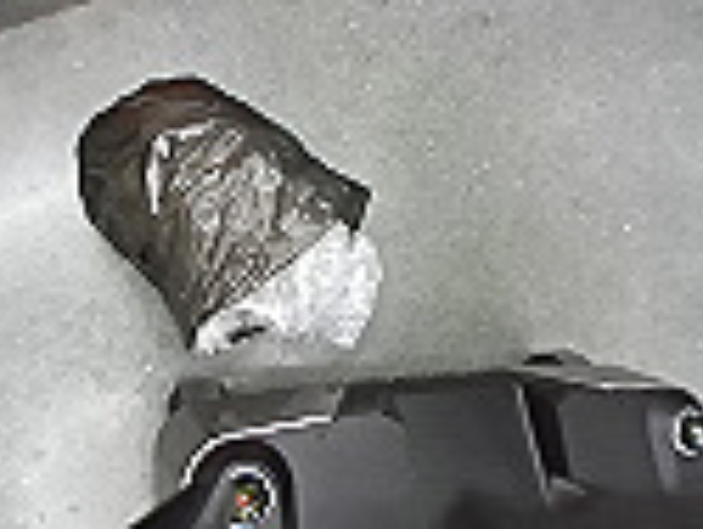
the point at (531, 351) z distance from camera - 0.958 metres
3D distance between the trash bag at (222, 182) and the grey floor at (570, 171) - 0.767 metres
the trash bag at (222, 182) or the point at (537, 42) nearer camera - the trash bag at (222, 182)
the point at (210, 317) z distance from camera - 0.550 metres
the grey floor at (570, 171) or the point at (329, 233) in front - the point at (329, 233)
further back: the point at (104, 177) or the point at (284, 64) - the point at (284, 64)
